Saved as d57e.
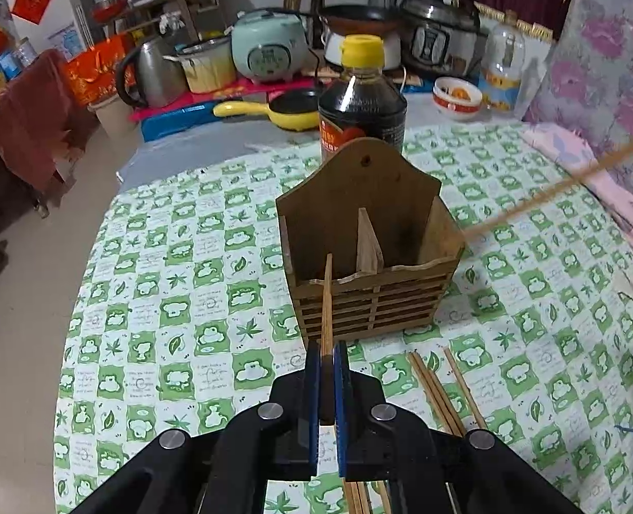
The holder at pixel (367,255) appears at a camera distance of 25.4 centimeters.
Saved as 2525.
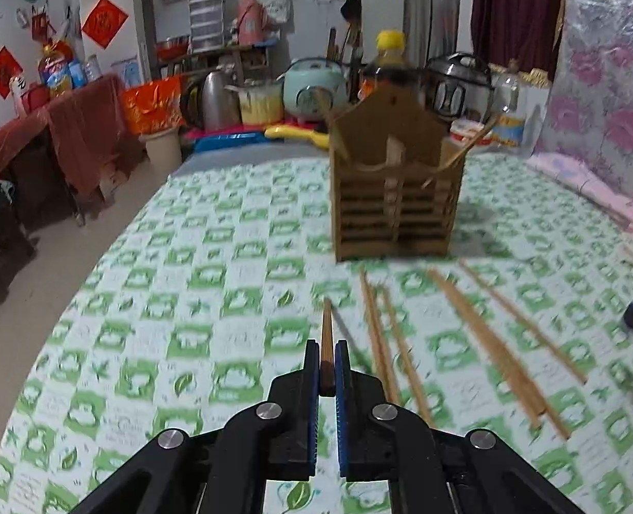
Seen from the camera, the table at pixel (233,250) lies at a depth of 39.6 centimeters.
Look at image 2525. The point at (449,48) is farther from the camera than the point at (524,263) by 117.9 centimeters.
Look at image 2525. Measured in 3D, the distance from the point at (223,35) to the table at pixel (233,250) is 210.8 centimeters.
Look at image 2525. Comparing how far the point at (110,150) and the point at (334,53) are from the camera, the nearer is the point at (110,150).
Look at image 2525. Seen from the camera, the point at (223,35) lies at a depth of 173.3 centimeters.
